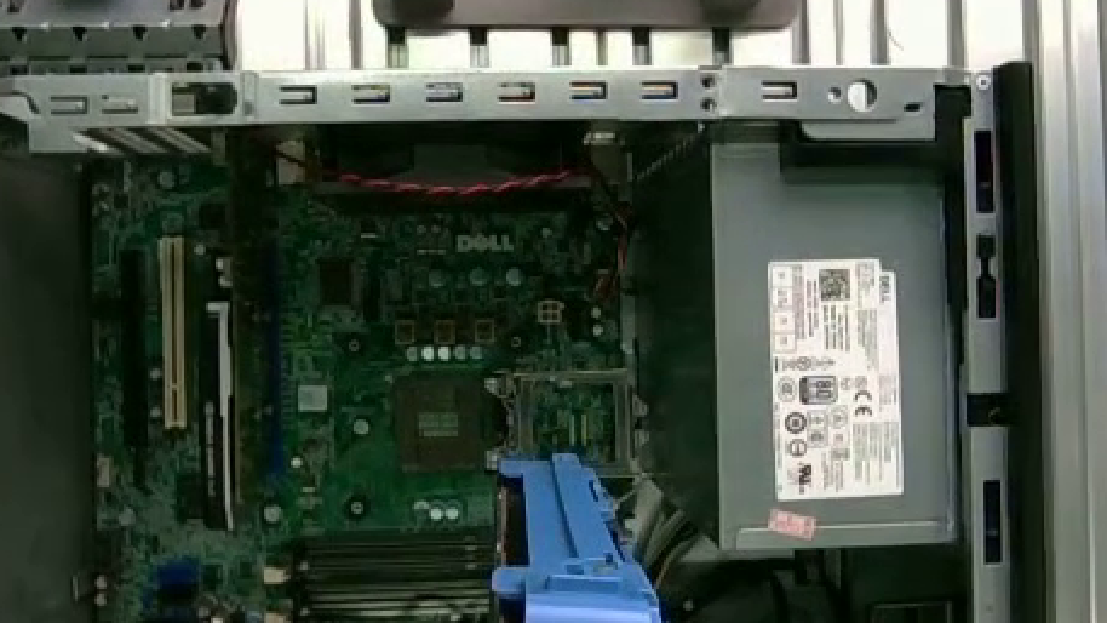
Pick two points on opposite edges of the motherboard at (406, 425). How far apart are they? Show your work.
Physical size ≈ 24.3 cm
Edges: (98, 429), (631, 423)
Apparent size = √((631 − 98)² + (429 − 423)²) = 533 px
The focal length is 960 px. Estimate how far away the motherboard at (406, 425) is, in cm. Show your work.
Depth = focal length × physical size ÷ apparent size = 960 × 24.3 ÷ 533 = 43.8 cm
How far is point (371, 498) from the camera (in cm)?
44.4
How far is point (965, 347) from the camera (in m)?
0.30
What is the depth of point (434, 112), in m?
0.29
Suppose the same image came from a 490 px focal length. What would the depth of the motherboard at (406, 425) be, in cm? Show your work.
Depth = focal length × physical size ÷ apparent size = 490 × 24.3 ÷ 533 = 22.3 cm
